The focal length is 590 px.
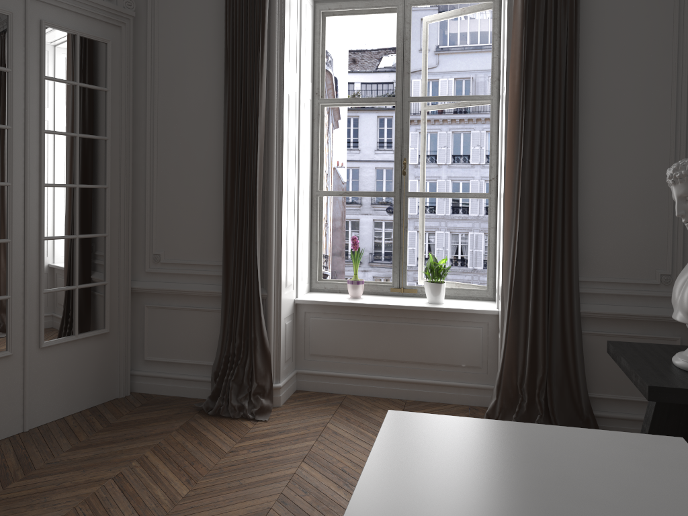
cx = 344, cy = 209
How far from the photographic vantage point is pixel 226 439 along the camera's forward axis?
3.55 meters

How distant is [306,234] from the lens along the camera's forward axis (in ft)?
15.3

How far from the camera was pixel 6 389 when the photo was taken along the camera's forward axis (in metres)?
3.51

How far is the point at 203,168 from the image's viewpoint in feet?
13.9

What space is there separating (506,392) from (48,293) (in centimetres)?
293

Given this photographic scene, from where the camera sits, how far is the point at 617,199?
3647 mm

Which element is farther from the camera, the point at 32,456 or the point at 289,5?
the point at 289,5

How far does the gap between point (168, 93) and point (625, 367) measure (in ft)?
11.1

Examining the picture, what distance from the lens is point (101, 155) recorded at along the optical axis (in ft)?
13.3

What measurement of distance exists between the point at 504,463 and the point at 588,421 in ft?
7.55

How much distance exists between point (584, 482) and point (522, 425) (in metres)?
0.37

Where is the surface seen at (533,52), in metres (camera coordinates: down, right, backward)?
(-0.96, 1.15, -3.62)

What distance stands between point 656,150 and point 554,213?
0.73 metres

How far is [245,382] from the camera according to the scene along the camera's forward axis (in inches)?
158

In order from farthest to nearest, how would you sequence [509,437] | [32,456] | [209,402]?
1. [209,402]
2. [32,456]
3. [509,437]

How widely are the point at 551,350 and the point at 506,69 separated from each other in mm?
1762

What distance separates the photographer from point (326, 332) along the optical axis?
4428mm

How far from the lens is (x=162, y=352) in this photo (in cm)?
433

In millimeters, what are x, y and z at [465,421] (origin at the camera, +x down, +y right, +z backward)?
(677, 387, -1897)

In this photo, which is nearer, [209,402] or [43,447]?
[43,447]

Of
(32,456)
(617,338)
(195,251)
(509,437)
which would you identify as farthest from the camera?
(195,251)

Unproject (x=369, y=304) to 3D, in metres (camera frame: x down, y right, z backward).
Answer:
(0.69, 0.18, -4.30)

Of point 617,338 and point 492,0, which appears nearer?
point 617,338
